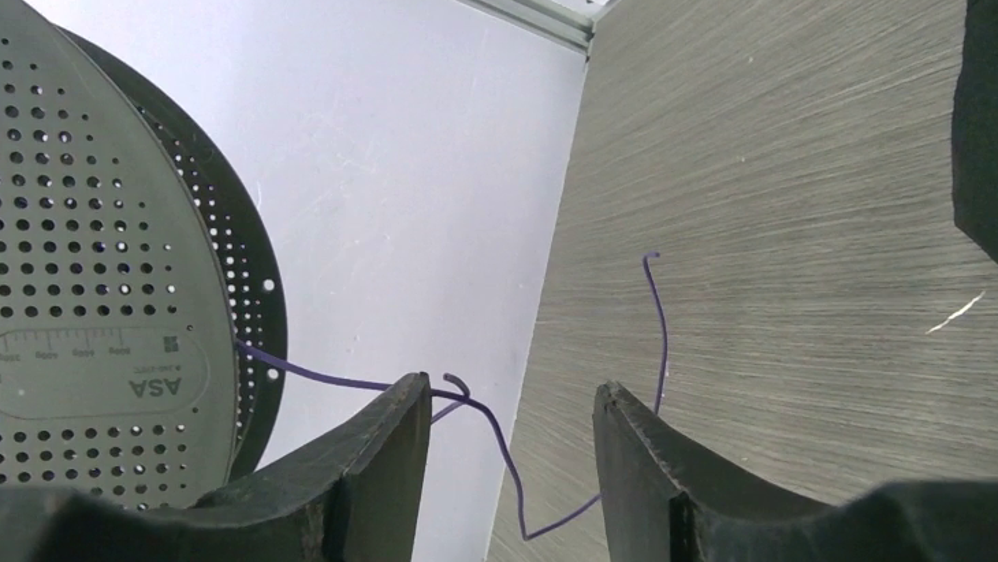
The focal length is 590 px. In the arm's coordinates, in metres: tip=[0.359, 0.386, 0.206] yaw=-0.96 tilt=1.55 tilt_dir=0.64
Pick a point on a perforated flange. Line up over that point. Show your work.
Perforated flange: pixel (92, 353)
Spot straight below the gripper: (983, 506)
Error right in the picture: about -0.018 m
Error up in the picture: about -0.003 m
Picture right, in the arm's axes = (cos(yaw), sin(yaw)) = (cos(-0.96), sin(-0.96)) = (0.574, -0.819)
Picture up, in the arm's axes = (-sin(yaw), cos(yaw)) = (0.819, 0.574)
Move = error right * picture right + error up * picture up = -0.018 * (0.574, -0.819) + (-0.003) * (0.819, 0.574) = (-0.013, 0.013) m
New position = tip + move = (0.359, 0.386) + (-0.013, 0.013) = (0.346, 0.399) m
Distance to move = sqrt((-0.013)^2 + 0.013^2) = 0.018 m
Lined up already (within 0.02 m)? 0.018 < 0.02, so yes
